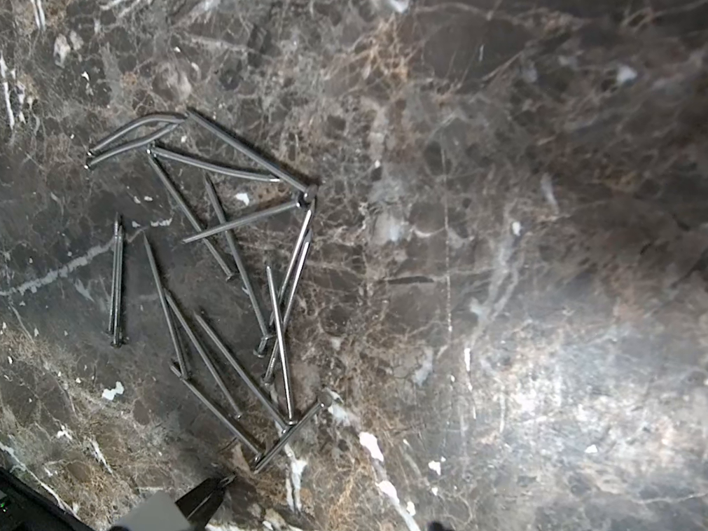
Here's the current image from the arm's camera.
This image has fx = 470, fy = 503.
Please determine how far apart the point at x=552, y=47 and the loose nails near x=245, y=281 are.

About 14.0 cm.

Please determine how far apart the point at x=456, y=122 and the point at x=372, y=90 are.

About 3.1 cm.

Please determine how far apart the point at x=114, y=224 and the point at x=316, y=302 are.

About 13.6 cm.

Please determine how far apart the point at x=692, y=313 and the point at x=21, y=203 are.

About 35.7 cm.

